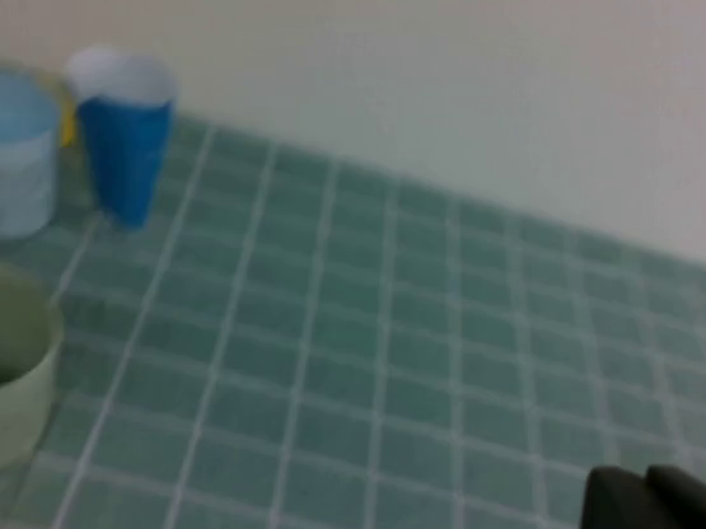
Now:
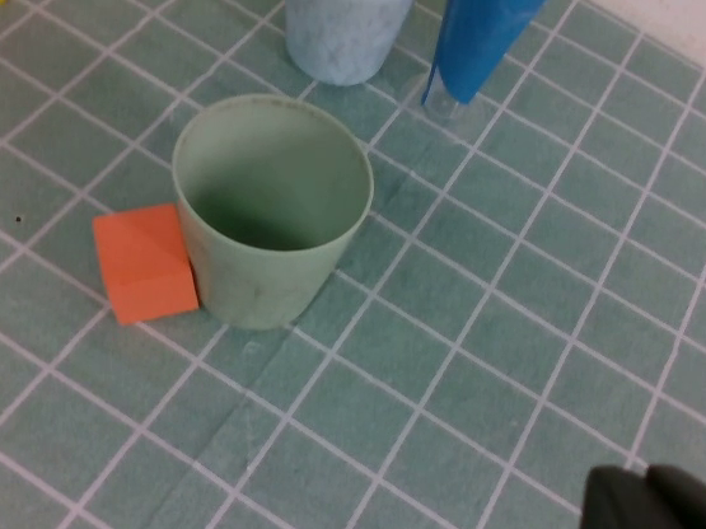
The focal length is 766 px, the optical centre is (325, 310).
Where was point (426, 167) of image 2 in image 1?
[123, 288]
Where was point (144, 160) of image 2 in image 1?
out of view
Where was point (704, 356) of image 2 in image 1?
[401, 375]
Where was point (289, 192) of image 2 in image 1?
out of view
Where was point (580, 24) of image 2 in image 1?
[222, 148]
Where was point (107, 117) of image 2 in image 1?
out of view
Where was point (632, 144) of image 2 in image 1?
[293, 229]
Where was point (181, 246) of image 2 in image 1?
out of view
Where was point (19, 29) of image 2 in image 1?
out of view
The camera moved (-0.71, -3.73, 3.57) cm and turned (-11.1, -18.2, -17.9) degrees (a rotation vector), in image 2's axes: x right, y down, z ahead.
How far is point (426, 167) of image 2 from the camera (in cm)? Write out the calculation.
Match in image 1: (123, 288)
Lens distortion: small
Without the rotation = (123, 288) rotated by (11.1, 18.2, 17.9) degrees = (405, 117)
Disparity in y = 117 - 167 = -50 px
Pixels from centre = 117 - 310 = -193 px
Depth = (focal length × move down - pixels from centre × move ahead) / disparity = (766 × (-3.73) - (-193) × 3.57) / (-50) = (-2857.18 - (-689.01)) / (-50) = -2168.17 / (-50) = 43.4 cm
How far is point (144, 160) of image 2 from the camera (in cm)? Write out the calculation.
Match in image 1: out of view, so can't triangulate
Estimated depth ≈ 39.8 cm
